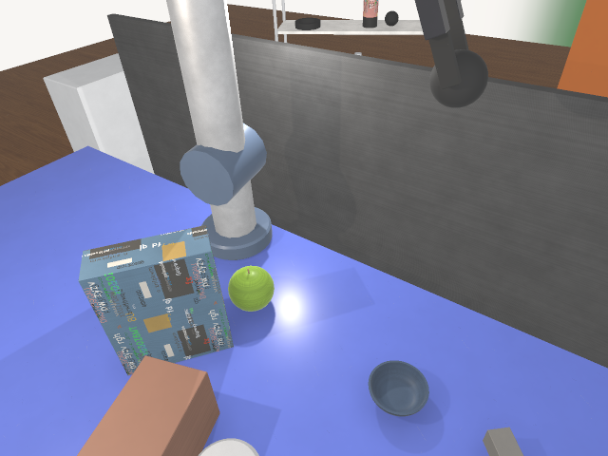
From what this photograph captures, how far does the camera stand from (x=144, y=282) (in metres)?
0.541

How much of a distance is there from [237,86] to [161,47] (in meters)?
0.541

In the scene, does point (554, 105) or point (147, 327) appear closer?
point (147, 327)

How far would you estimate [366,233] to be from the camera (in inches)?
40.15

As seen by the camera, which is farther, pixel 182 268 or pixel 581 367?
pixel 581 367

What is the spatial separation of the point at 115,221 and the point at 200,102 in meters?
0.418

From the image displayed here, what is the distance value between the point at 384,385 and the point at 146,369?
0.319m

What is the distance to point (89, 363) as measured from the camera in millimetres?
656

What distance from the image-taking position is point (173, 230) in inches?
35.58

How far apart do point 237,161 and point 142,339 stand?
313 mm

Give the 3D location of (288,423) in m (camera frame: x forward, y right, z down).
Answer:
(0.571, -0.021, 0.260)

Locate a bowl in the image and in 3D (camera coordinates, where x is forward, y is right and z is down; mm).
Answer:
(398, 388), at (600, 132, 224)

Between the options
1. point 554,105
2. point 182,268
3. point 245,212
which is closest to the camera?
point 182,268

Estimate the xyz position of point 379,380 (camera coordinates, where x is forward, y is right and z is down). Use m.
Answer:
(0.605, 0.106, 0.215)

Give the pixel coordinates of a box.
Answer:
(158, 296)

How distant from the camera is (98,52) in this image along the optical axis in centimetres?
434.2

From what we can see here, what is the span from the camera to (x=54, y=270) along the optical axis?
2.696 feet

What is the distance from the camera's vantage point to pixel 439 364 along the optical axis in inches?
24.85

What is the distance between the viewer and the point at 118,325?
57.1 centimetres
